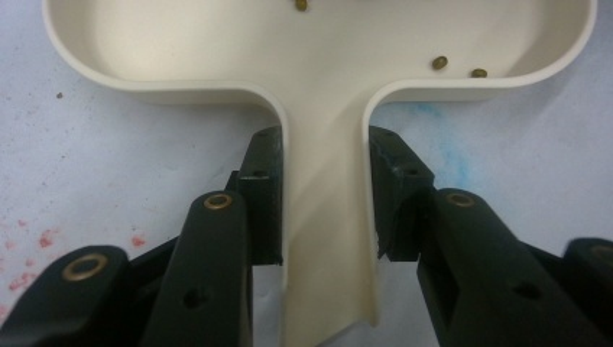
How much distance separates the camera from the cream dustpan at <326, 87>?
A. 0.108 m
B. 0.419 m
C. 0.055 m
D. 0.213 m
A.
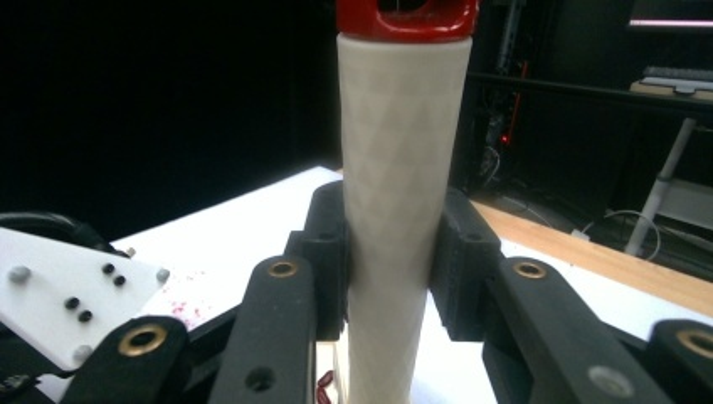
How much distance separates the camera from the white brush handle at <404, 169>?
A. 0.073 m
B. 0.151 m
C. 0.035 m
A.
